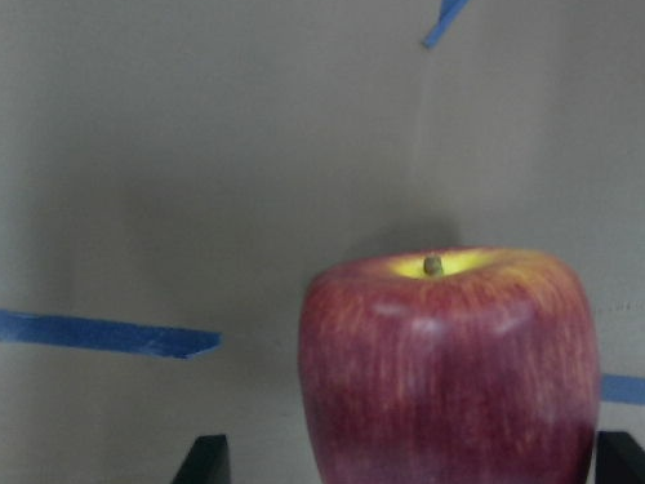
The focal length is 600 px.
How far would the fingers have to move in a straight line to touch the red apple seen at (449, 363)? 41 mm
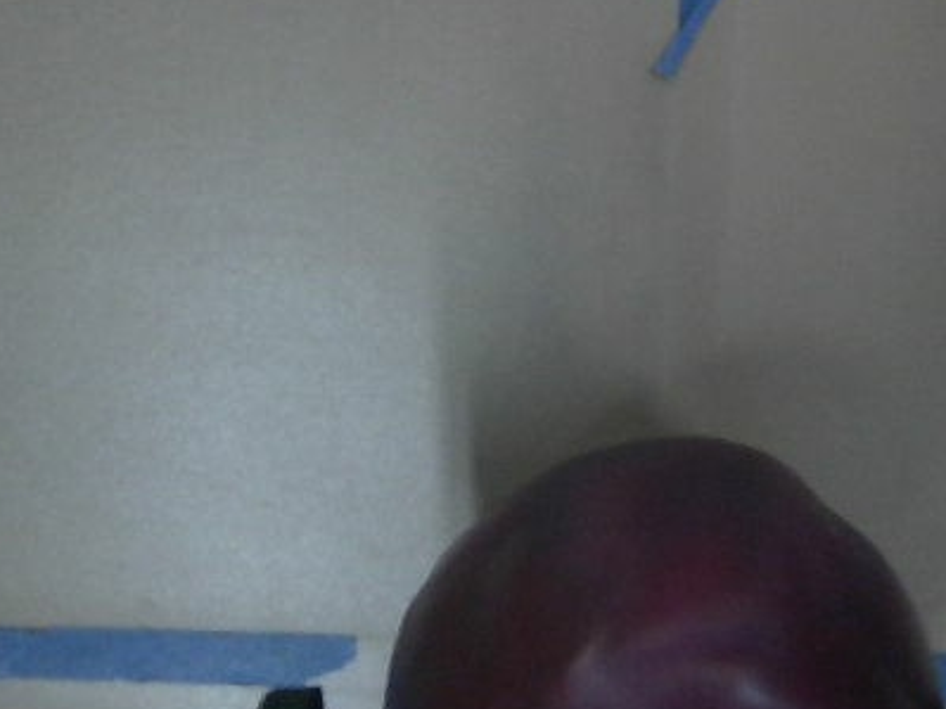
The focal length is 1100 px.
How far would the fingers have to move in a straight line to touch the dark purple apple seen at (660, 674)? 52 mm
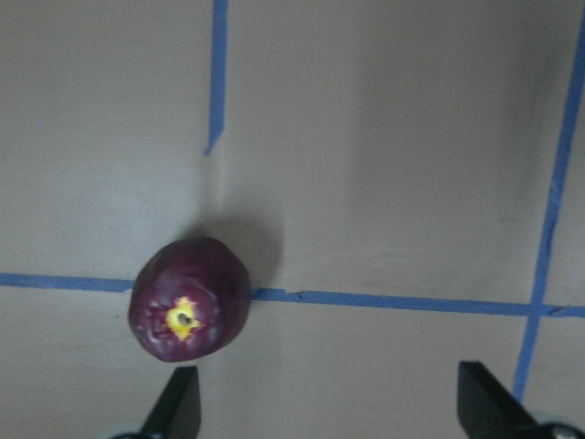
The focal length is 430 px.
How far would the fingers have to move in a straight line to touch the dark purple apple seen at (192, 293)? 110 mm
